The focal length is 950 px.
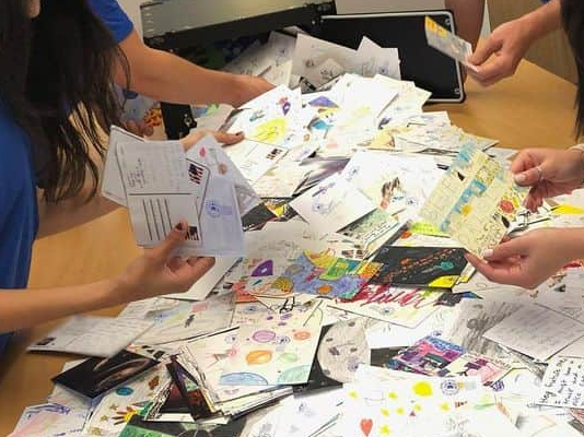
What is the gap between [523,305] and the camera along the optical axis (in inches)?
51.5

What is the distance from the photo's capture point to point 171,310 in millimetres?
1520

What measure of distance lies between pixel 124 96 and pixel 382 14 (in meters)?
0.68

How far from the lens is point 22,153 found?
140 cm

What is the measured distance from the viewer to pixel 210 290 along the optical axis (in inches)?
61.1

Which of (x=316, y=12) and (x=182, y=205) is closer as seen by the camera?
(x=182, y=205)

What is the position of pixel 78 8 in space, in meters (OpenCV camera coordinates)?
(-0.34, -0.34, 1.55)

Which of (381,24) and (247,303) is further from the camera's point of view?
(381,24)

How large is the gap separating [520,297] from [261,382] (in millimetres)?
380

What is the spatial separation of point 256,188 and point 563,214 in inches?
25.0

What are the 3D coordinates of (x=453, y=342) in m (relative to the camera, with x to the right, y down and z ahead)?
(0.22, 0.16, 1.26)

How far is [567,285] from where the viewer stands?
133cm

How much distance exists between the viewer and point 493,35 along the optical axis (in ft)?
6.51

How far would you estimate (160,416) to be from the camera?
1.25 meters

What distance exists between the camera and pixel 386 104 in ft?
6.79

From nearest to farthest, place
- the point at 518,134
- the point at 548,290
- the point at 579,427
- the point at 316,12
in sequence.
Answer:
the point at 579,427 → the point at 548,290 → the point at 518,134 → the point at 316,12

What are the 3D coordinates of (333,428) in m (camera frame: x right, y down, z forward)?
(0.05, 0.25, 1.14)

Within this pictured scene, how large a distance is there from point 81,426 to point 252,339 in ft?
0.85

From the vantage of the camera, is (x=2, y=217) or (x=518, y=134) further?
(x=518, y=134)

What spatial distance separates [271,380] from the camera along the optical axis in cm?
126

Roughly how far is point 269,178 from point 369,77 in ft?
1.50

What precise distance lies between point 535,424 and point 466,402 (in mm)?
89

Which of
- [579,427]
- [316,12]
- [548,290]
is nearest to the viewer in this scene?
[579,427]
